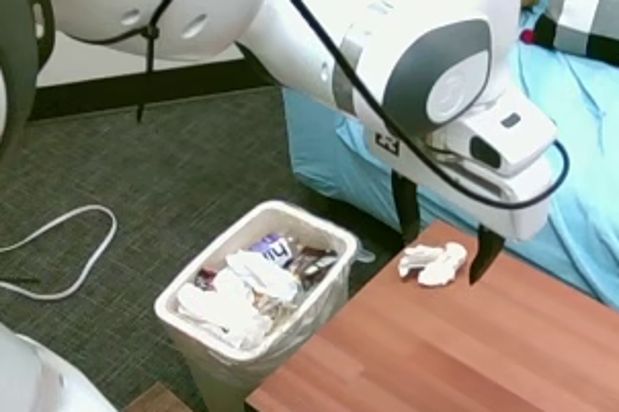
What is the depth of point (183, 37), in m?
0.368
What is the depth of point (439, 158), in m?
0.727
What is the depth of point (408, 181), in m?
0.790
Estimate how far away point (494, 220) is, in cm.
71.3
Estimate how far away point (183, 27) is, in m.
0.360
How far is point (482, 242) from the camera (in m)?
0.756
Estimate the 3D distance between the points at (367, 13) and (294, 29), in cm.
5.9
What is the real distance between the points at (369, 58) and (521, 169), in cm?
18.2
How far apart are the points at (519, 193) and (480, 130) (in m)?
0.063
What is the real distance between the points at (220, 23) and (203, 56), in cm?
2.9
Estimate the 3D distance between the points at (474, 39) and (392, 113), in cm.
7.8
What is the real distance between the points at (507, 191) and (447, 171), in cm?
6.9
